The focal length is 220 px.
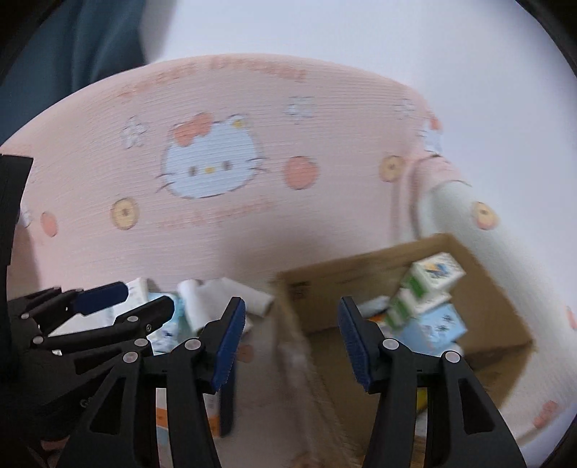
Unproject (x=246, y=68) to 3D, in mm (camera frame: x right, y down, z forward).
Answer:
(-63, -303, 284)

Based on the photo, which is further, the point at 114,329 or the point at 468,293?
the point at 468,293

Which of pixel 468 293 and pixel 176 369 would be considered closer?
pixel 176 369

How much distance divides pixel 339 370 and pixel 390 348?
266mm

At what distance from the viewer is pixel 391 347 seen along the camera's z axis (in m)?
0.08

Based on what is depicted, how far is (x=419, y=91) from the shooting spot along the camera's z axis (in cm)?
35.4

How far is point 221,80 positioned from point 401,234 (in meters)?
0.49

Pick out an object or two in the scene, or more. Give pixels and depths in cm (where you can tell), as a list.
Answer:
- cardboard box (360, 266)
- pink-and-white pillow-like roll (454, 205)
- white rolls (216, 298): 37.9 cm
- light blue box (438, 324)

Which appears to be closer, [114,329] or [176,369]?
[176,369]

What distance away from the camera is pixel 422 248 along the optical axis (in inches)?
11.34

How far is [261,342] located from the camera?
34.9cm

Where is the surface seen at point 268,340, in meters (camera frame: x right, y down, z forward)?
(-0.026, 0.162, 0.352)

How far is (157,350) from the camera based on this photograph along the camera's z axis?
294mm

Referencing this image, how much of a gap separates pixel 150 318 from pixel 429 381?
0.15 meters

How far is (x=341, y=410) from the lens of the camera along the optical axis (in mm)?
244

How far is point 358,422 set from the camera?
22.5 cm

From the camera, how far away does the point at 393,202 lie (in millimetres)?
456

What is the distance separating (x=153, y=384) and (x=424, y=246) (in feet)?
1.15
